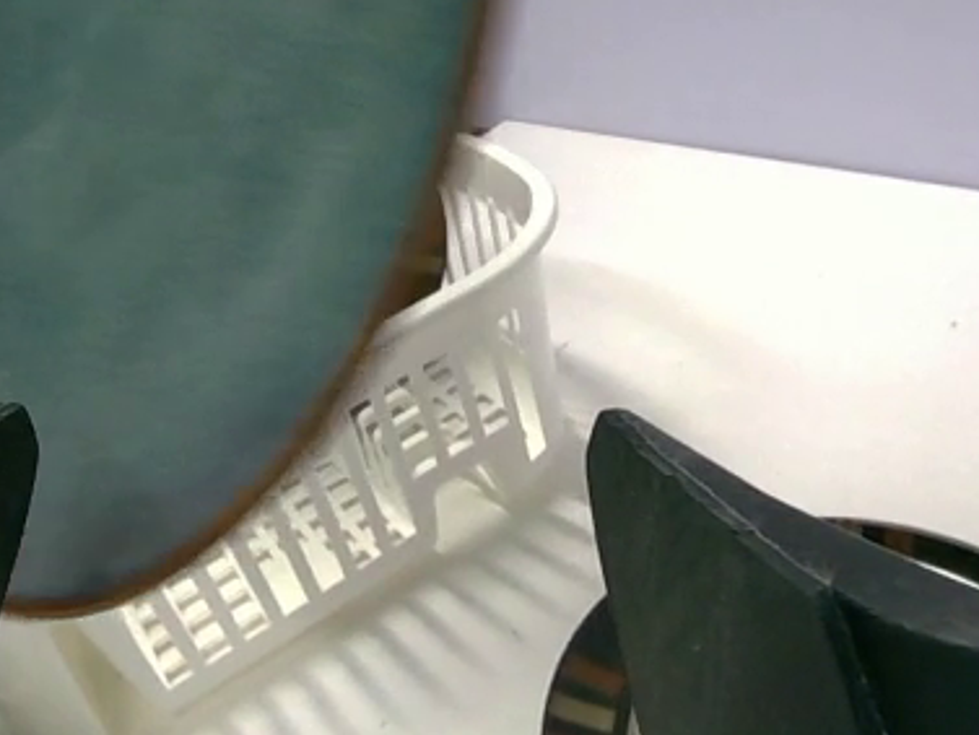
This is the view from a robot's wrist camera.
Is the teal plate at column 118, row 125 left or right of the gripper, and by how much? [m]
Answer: Left by 0.033 meters
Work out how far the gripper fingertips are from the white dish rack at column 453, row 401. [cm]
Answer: 35.7 centimeters
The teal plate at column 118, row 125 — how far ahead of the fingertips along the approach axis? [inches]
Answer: 2.0 inches
